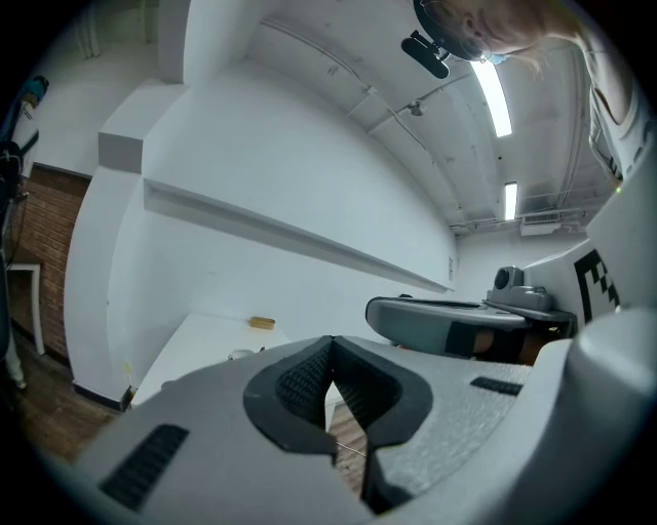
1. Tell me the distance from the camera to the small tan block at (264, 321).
About 3.3 ft.
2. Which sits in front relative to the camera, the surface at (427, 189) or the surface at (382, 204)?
The surface at (382, 204).
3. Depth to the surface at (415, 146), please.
About 5.8 ft.
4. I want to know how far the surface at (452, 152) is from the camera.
About 5.8 ft.
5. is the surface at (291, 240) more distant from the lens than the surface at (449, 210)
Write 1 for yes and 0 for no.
0
